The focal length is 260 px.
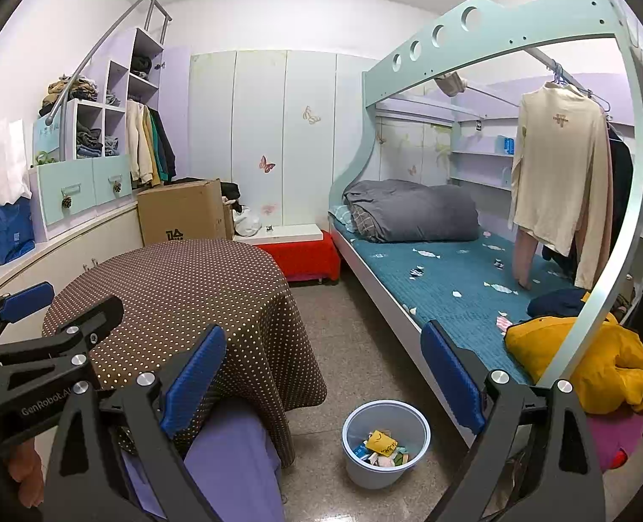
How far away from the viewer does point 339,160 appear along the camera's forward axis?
1976 millimetres

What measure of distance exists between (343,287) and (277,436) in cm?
145.9

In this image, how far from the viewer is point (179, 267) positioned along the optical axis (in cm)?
54.1

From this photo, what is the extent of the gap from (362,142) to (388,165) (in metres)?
0.300

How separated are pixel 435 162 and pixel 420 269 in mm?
1416

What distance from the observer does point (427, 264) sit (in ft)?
4.111

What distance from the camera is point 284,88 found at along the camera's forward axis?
5.526 ft

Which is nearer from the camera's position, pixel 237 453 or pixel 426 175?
pixel 237 453

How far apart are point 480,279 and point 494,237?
0.868 meters

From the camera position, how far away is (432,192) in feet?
5.314

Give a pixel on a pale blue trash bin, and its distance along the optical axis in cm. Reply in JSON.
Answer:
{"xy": [385, 444], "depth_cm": 66.7}

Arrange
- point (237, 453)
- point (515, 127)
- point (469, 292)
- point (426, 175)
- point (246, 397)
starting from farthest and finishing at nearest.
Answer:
point (426, 175), point (515, 127), point (469, 292), point (246, 397), point (237, 453)

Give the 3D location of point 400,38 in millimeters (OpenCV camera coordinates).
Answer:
(703, -1981, 1625)

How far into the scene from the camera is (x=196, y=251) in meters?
0.643

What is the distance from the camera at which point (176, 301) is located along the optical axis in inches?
16.17

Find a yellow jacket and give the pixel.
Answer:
(592, 363)

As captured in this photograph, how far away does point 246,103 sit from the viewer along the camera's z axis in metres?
1.680

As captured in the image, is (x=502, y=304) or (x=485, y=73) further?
(x=485, y=73)

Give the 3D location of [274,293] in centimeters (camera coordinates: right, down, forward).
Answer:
(-8.2, 5.7, 45.4)
